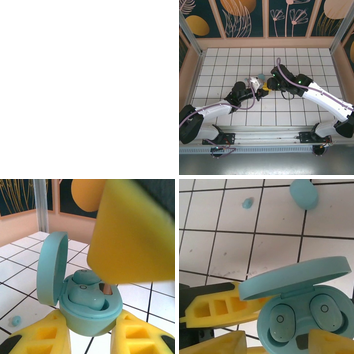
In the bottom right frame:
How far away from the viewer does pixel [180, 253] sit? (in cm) 47.2 cm.
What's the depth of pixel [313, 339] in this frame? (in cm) 8.0 cm.
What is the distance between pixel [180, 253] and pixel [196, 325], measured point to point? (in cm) 39.4 cm.
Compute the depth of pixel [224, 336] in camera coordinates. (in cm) 8.3 cm.
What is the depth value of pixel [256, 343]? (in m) 0.356 m.
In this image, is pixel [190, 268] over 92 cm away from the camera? No.
